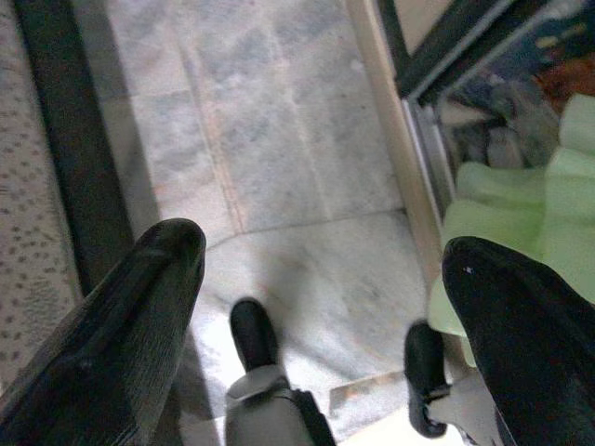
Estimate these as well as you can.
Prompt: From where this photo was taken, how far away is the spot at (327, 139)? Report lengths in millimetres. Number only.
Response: 671

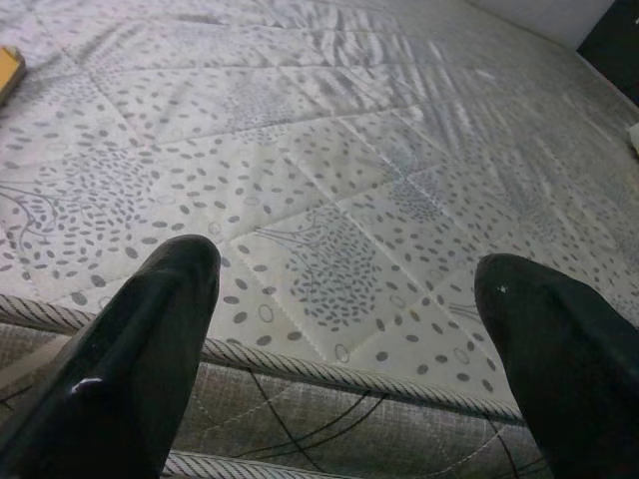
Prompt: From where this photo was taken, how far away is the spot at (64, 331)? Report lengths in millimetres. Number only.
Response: 180

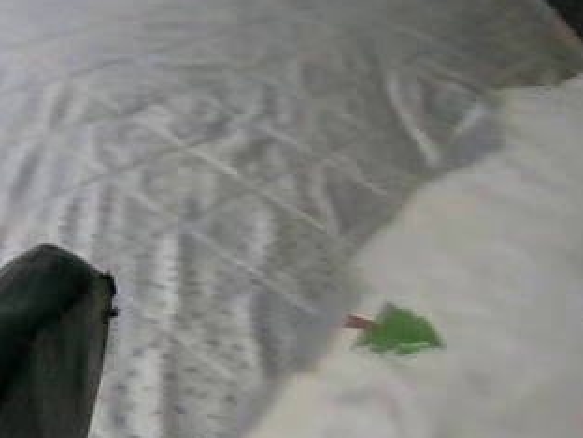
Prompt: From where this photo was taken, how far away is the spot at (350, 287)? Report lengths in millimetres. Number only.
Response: 463

